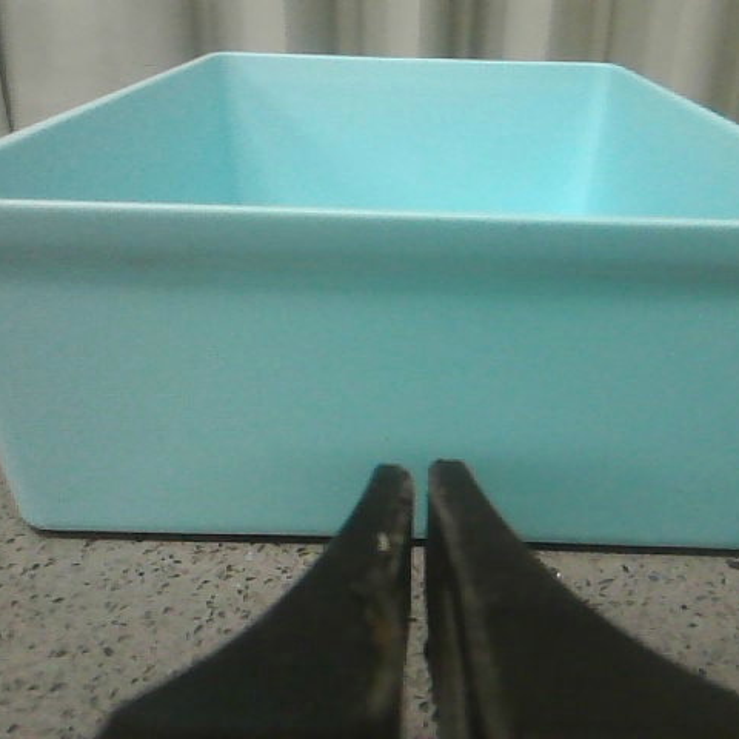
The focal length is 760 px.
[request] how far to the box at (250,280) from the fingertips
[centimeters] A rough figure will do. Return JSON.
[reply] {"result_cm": 9}
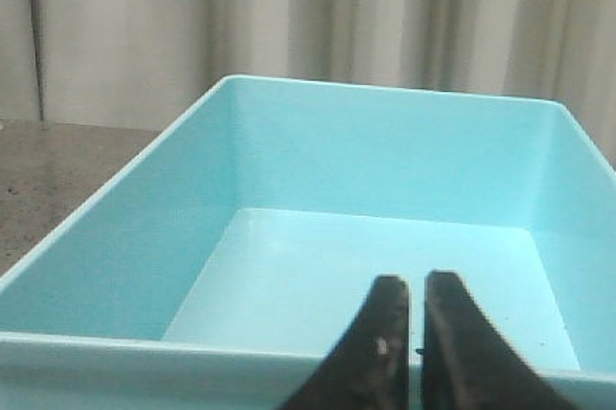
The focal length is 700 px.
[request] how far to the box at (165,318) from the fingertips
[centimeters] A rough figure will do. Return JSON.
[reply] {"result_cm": 29}
